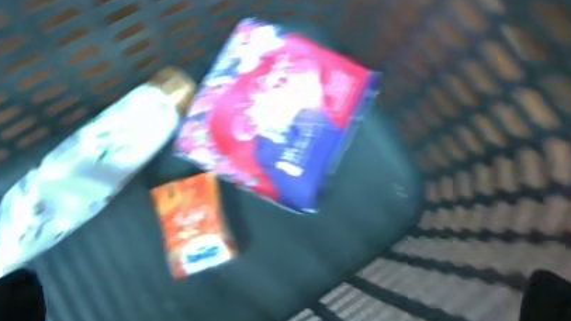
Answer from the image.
If the arm must grab whichever item is horizontally nearer the left edge of the image, which does it take, the pink-red pack seen at (273, 113) or the silvery pouch seen at (78, 168)? the silvery pouch
Moving the silvery pouch seen at (78, 168) away from the photo's centre by pulling: which side is the puller on, right or left? left
Is the statement 'the small orange packet seen at (191, 223) is to the right of the gripper, as the camera sees it' false or true? false
